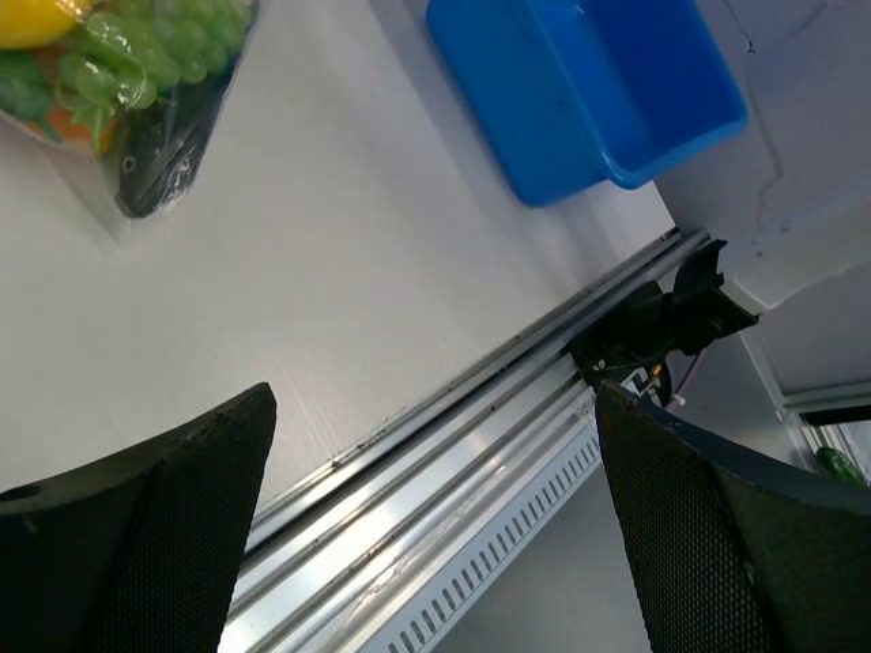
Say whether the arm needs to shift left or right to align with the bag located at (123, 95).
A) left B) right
A
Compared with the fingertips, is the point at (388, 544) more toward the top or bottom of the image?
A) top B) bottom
B
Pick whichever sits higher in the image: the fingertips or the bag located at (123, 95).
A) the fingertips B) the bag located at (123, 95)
B
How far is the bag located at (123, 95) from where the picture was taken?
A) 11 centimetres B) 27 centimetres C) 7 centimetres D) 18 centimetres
B
